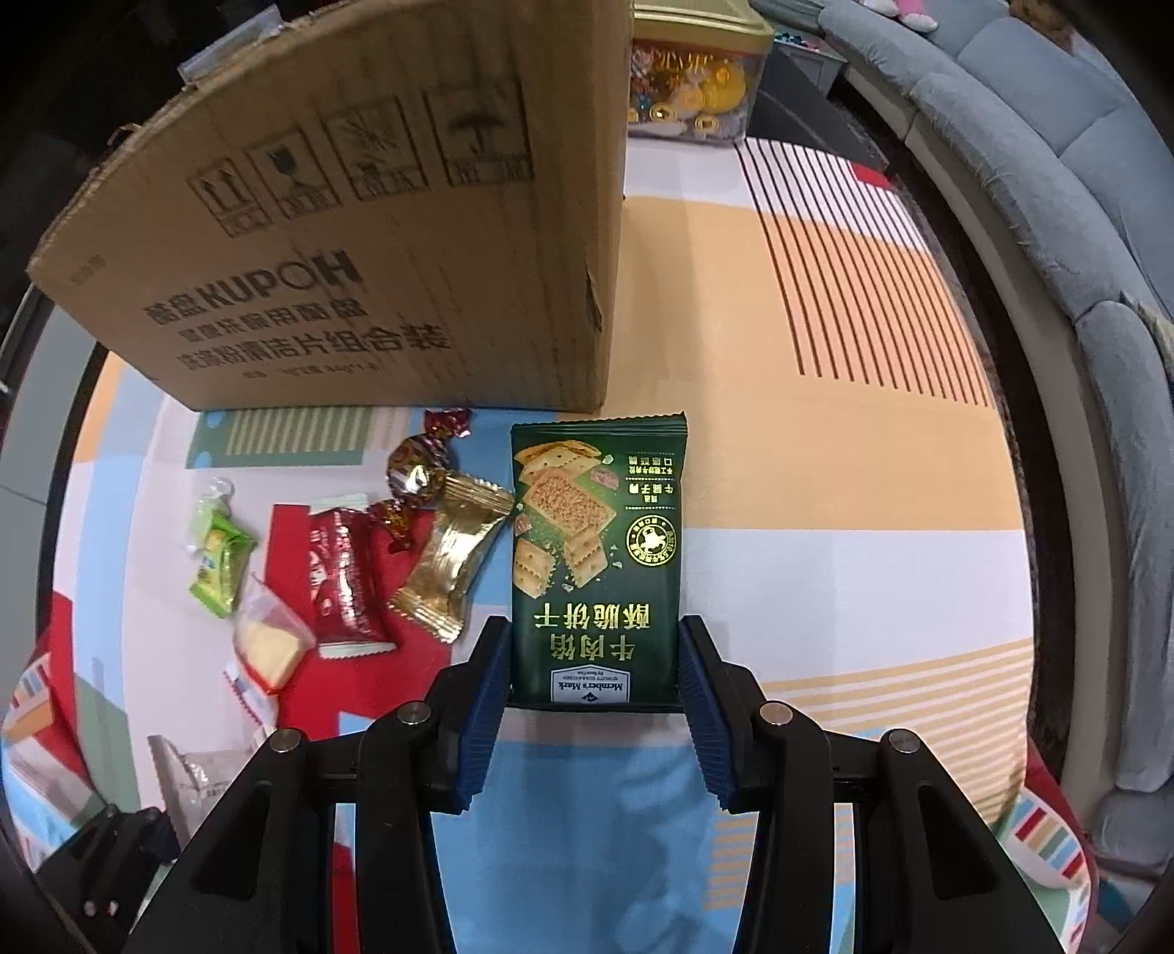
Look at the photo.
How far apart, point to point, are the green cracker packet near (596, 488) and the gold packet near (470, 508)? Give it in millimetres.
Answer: 61 millimetres
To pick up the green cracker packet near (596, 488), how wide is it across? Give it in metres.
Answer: 0.05 metres
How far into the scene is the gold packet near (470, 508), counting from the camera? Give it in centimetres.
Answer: 16 centimetres
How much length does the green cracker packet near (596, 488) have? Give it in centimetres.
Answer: 8 centimetres
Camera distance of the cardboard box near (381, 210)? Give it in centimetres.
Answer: 7 centimetres
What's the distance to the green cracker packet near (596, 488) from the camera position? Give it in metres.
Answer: 0.13 metres
